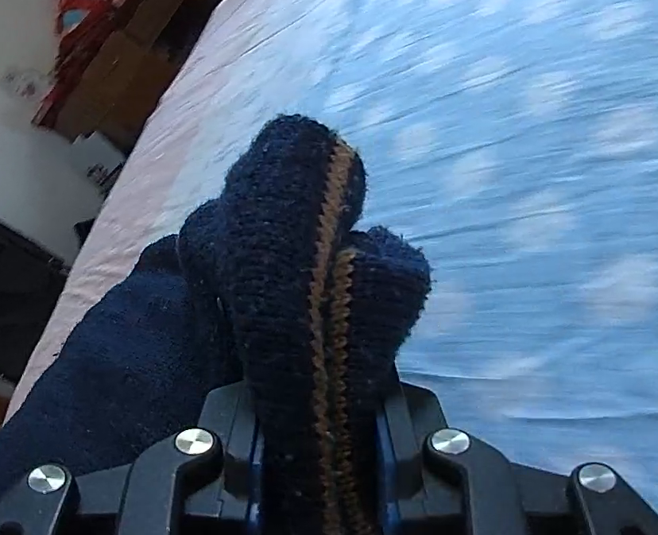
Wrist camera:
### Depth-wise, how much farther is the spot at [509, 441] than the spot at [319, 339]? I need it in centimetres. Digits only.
7.0

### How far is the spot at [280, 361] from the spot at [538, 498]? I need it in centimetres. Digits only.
5.1

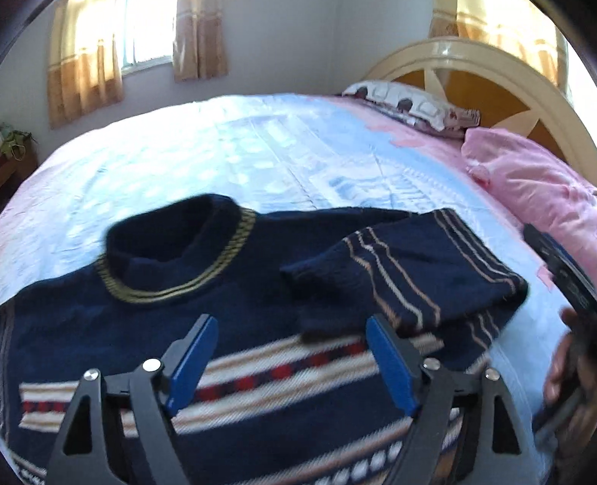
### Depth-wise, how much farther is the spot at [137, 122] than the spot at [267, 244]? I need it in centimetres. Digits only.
43.5

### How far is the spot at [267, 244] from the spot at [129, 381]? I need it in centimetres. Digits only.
15.6

